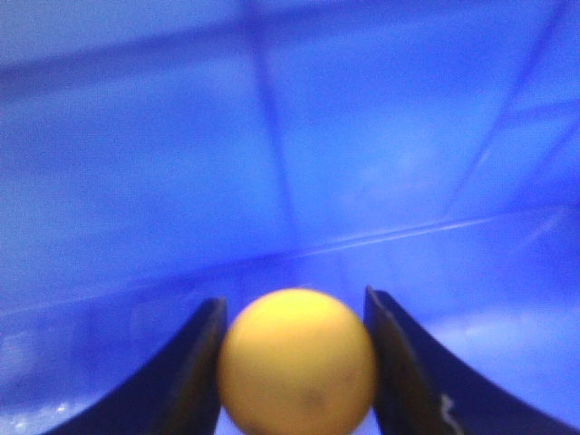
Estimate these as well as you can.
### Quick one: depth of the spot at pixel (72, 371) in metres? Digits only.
0.182

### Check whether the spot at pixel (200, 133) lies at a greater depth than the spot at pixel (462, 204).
No

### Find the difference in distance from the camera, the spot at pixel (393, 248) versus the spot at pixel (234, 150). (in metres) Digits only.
0.072

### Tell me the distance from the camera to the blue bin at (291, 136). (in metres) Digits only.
0.118

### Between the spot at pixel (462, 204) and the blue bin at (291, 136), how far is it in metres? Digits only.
0.090

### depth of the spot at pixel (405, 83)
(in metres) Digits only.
0.107

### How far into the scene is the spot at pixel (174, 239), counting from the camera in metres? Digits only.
0.162

